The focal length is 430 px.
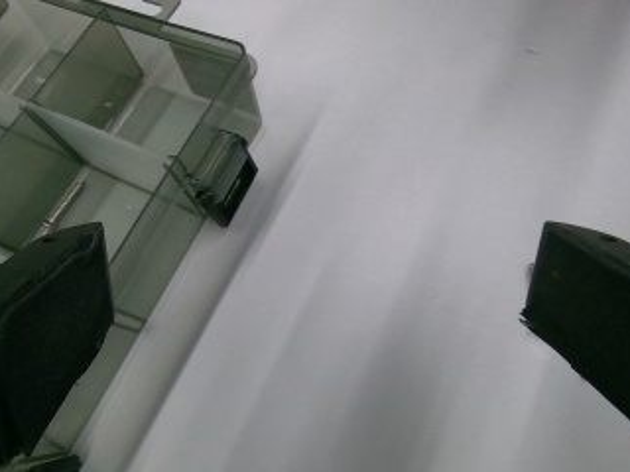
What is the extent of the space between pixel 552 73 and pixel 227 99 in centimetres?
13.5

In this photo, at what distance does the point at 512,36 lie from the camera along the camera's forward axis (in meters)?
0.19

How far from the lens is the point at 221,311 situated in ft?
0.51

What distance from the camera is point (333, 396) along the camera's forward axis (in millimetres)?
142

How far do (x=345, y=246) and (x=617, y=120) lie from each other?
11.7 cm

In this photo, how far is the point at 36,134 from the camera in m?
0.15

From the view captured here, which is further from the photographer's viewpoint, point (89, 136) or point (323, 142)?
point (323, 142)

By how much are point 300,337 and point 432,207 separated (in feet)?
0.23

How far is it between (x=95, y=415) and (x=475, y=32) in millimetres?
217

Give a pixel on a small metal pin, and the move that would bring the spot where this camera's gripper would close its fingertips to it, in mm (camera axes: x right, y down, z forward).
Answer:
(63, 207), offset (-108, -14, 60)

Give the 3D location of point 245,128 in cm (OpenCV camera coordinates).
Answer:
(-2.7, -4.1, 16.3)

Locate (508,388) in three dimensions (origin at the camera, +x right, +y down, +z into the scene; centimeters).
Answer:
(6.2, 4.9, 14.0)

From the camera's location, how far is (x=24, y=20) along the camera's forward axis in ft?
0.62

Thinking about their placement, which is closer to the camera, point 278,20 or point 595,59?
point 595,59

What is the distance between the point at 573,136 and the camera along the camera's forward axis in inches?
6.71

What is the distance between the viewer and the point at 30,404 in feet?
0.20

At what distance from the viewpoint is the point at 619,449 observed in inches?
5.21

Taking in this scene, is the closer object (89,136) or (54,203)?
(89,136)
